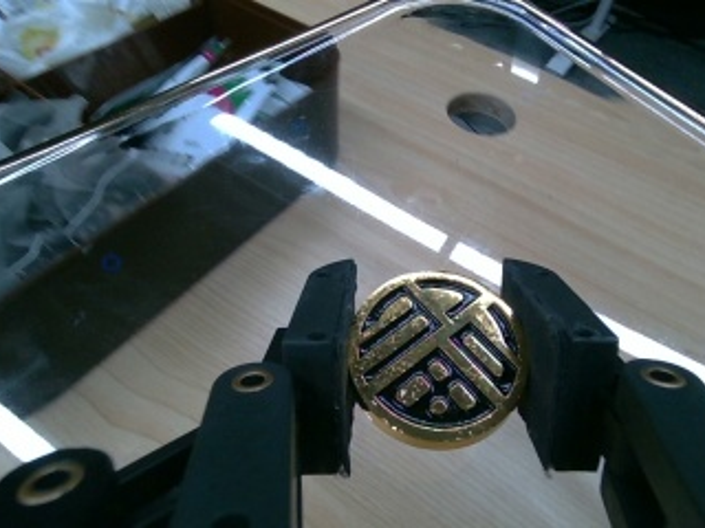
- Pick the farther one: pixel 695,49 or pixel 587,386. Tell me briefly.
- Between pixel 695,49 and pixel 587,386, the object deeper in the scene is pixel 695,49.
- Estimate how far from the lens pixel 201,441 is. Tell me briefly.
- From the viewpoint of this photo, pixel 201,441 is 5.7 centimeters away.
- Which is farther out, pixel 648,383 or pixel 283,141? Tell me briefly.
- Between pixel 283,141 and pixel 648,383, the one that lies farther from the camera is pixel 283,141.
- How far away does pixel 536,284 sit from the point where this was shot? Tell me briefly.
- The depth of pixel 536,284 is 8.6 centimeters.
- Please give distance of pixel 536,284 from pixel 648,383. Tell me briefly.
- Between pixel 536,284 and pixel 648,383, the distance is 2.8 centimeters.
- For the log: distance between pixel 587,386 and pixel 113,91? Tell me briefly.
- The distance of pixel 587,386 from pixel 113,91 is about 30.8 centimeters.
